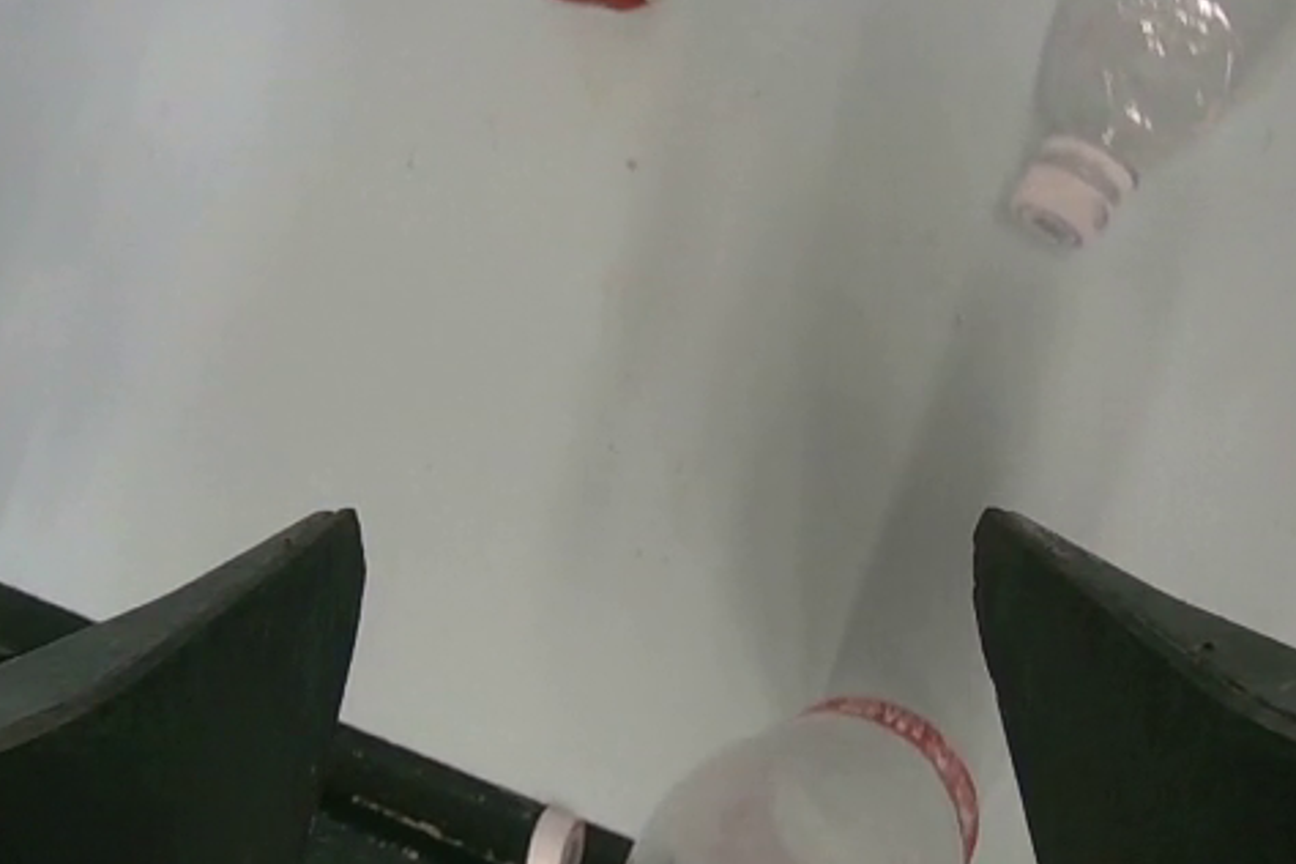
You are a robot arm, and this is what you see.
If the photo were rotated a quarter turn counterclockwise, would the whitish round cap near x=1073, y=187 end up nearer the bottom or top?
Top.
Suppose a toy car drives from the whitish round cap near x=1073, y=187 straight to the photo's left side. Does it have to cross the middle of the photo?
Yes.
